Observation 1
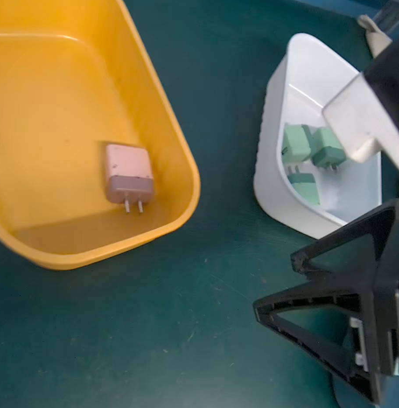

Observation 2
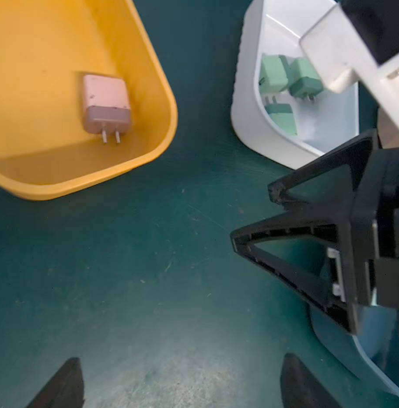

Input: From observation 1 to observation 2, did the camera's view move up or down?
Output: Down.
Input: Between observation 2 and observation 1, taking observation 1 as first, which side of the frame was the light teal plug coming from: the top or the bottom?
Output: The bottom.
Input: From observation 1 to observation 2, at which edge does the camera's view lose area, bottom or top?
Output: Top.
